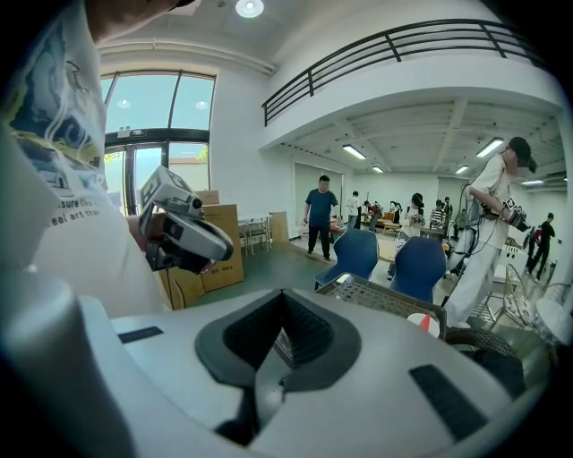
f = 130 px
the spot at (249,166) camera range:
124.8 inches
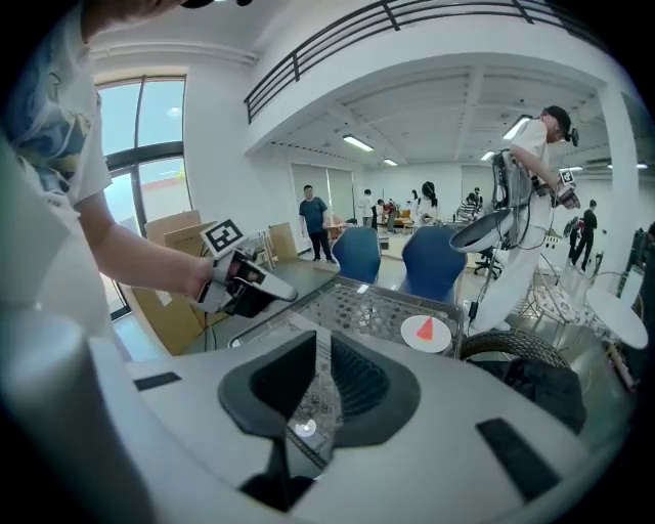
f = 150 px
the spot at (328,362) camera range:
15.3 inches
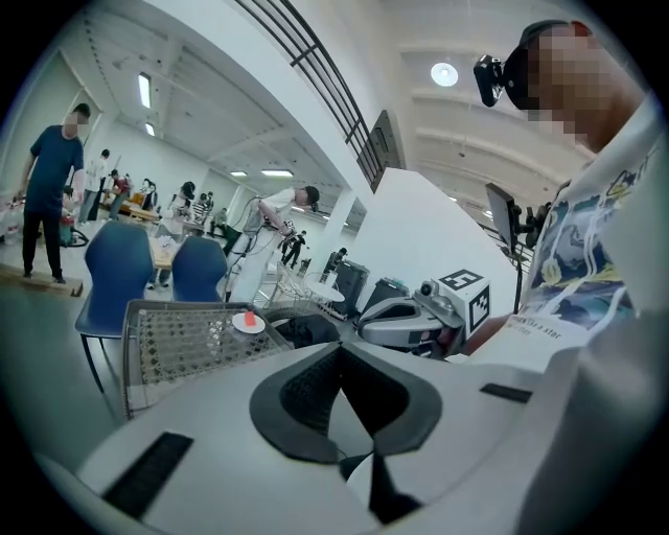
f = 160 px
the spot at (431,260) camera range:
114.0 inches
